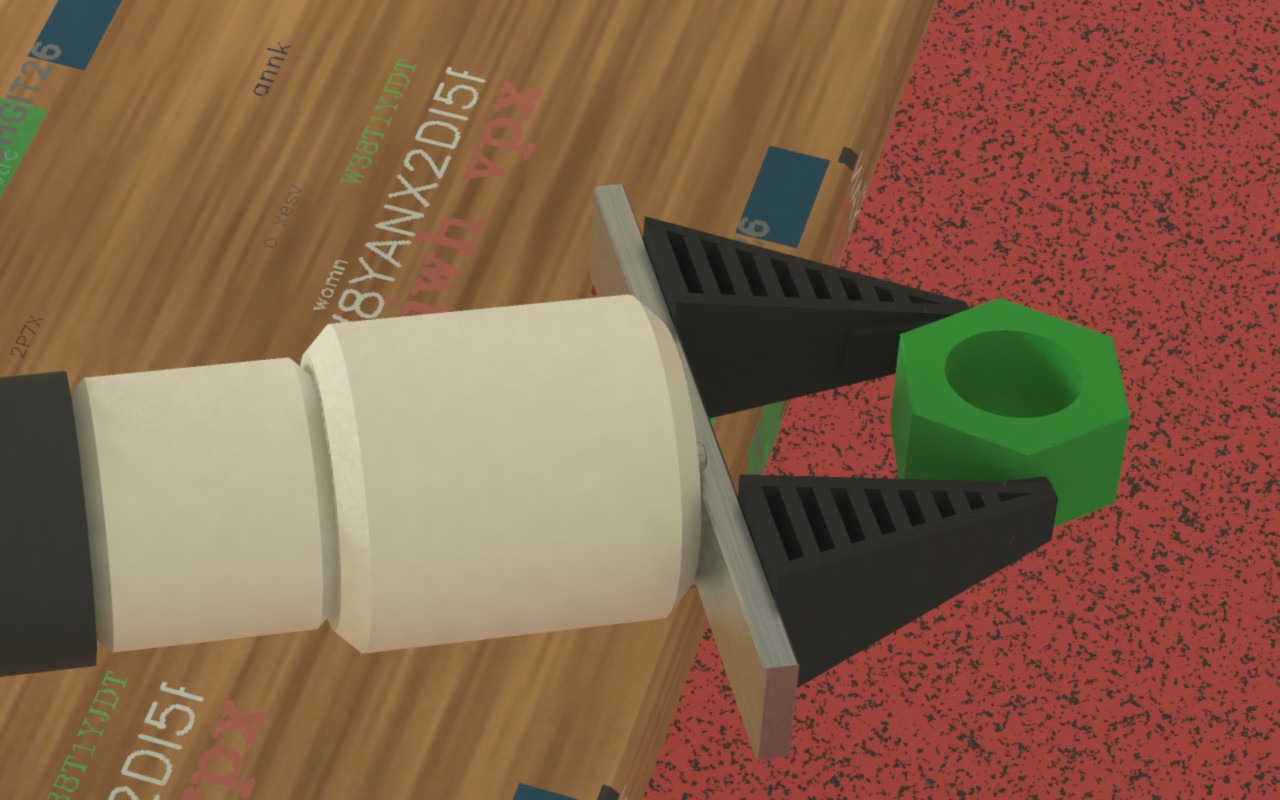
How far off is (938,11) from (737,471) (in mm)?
937

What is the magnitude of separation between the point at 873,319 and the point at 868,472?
2.902 ft

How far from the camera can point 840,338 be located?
25.80 inches

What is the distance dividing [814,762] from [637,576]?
85.8 centimetres

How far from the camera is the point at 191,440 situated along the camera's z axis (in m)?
0.59

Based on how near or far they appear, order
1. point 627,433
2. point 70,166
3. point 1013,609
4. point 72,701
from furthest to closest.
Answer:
point 1013,609 → point 70,166 → point 72,701 → point 627,433

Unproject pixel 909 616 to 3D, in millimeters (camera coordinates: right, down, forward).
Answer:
(46, 37, 614)

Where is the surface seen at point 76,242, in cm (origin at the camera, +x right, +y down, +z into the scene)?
(-12.7, -3.5, 81.0)

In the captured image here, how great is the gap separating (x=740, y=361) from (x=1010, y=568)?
0.87 meters

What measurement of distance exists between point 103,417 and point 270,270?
0.21m

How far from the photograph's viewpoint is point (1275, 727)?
4.796 feet

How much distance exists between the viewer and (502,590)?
1.983 ft

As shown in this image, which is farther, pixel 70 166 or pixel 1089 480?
pixel 70 166

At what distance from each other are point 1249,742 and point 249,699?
31.15 inches

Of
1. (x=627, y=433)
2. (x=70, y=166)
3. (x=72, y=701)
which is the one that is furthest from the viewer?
(x=70, y=166)

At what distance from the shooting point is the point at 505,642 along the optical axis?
2.456ft

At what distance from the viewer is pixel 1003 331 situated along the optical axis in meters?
0.65

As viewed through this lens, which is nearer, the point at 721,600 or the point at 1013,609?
the point at 721,600

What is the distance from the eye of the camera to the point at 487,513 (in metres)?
0.60

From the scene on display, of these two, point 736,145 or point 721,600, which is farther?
point 736,145

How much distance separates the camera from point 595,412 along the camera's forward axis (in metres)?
0.60

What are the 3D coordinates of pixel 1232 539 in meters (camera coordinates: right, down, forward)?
(0.249, 0.059, 1.513)

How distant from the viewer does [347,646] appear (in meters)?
0.75
